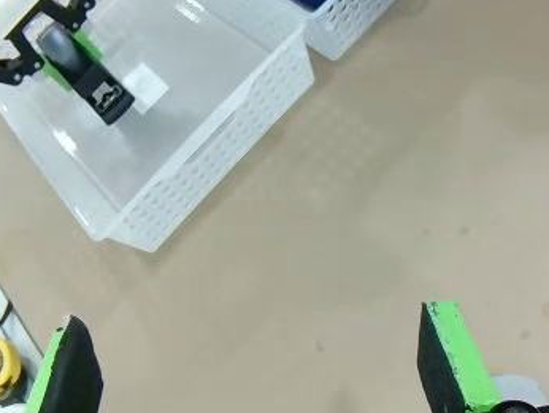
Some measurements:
**Question:** Between the point at (511, 356) and the point at (126, 131), what's closest to the camera?
**Answer:** point at (511, 356)

**Question:** Between the point at (329, 78) and the point at (392, 289), what's closest to the camera?
**Answer:** point at (392, 289)

**Question:** The point at (373, 97) is how far from the camera in m? Just the number.
**Answer:** 0.446

**Question:** Give me the range from the camera to the point at (297, 280). Use m. Just the number.
**Answer:** 0.417

**Question:** Report the depth value at the point at (540, 97). Use m. Just the number.
**Answer:** 0.397

**Question:** The point at (126, 131) and the point at (297, 280): distance in m? Just the number.
**Answer:** 0.215

